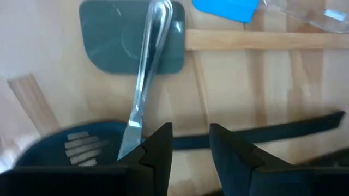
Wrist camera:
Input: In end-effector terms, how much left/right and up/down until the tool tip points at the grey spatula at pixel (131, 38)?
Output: 5 cm to the left, then 5 cm up.
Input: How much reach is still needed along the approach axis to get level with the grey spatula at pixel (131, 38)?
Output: 6 cm.
